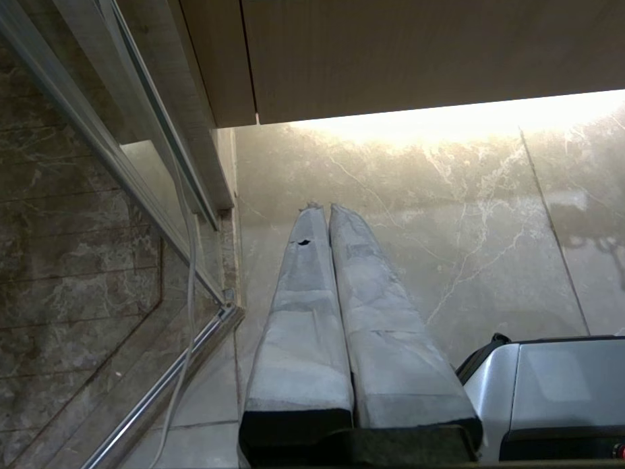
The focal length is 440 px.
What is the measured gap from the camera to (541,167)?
84.4cm

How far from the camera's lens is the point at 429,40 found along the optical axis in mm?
519

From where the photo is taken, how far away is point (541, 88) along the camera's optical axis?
628 millimetres

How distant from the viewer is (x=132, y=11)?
360 mm

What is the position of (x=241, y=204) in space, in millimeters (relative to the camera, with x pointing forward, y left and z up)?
(801, 135, 56)

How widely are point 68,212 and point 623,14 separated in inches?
33.71

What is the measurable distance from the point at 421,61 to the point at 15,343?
2.394ft

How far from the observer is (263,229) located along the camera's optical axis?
784mm

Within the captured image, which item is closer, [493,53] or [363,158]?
[493,53]

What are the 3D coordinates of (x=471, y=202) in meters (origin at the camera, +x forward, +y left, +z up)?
(0.811, -0.288, 0.058)

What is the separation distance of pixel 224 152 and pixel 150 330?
0.309 metres

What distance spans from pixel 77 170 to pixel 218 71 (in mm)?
425

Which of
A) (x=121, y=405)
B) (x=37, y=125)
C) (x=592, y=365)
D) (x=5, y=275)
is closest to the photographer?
(x=592, y=365)

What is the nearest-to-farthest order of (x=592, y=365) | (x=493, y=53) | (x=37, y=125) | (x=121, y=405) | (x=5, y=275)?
(x=592, y=365)
(x=493, y=53)
(x=121, y=405)
(x=5, y=275)
(x=37, y=125)

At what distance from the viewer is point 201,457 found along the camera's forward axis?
62.9 cm

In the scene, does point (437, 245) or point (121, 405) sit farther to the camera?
point (437, 245)

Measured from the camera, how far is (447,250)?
779mm

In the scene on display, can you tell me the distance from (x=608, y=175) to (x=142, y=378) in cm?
90.4

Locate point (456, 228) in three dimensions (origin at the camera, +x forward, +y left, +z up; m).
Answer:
(0.793, -0.256, 0.010)

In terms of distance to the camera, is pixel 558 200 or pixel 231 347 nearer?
pixel 231 347

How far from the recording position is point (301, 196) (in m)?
0.809

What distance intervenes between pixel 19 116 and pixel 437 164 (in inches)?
32.03

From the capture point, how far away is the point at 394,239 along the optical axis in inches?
30.86
